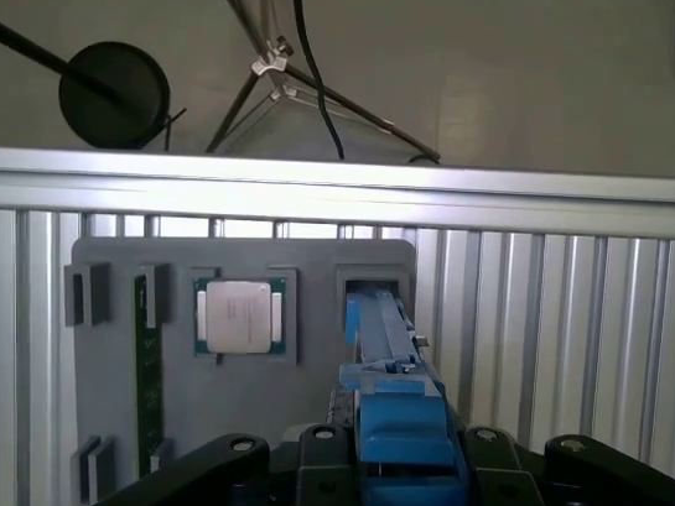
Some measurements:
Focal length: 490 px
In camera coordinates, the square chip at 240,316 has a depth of 11 in.
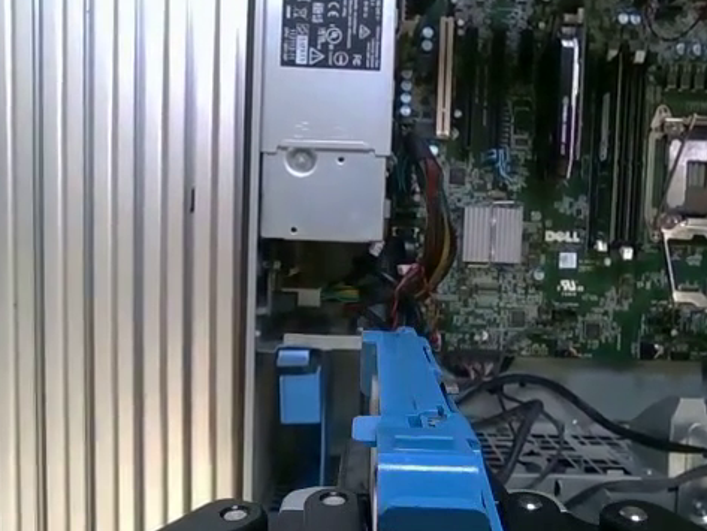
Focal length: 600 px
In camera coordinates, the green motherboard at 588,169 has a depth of 18 in.
